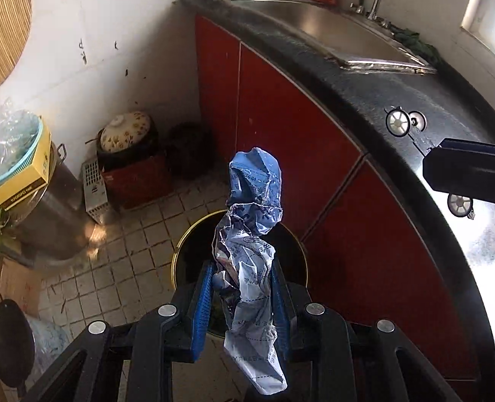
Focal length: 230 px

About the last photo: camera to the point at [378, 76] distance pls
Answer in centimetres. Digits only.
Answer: 29
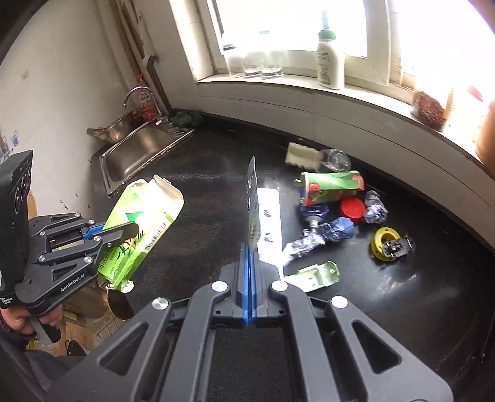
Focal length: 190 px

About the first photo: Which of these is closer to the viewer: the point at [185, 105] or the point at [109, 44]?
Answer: point at [109, 44]
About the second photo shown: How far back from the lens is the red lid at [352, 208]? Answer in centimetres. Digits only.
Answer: 31
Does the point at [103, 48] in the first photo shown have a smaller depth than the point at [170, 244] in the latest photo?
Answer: No
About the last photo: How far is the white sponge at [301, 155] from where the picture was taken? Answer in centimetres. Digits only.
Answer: 40
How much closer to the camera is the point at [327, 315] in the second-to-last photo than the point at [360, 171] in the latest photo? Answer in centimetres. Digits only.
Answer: 28
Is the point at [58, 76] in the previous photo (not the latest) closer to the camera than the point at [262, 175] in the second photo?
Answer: No
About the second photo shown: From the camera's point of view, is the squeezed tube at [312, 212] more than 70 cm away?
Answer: No
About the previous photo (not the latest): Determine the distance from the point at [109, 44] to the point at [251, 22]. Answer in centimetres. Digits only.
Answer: 59
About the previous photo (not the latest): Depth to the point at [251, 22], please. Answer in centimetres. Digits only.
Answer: 36
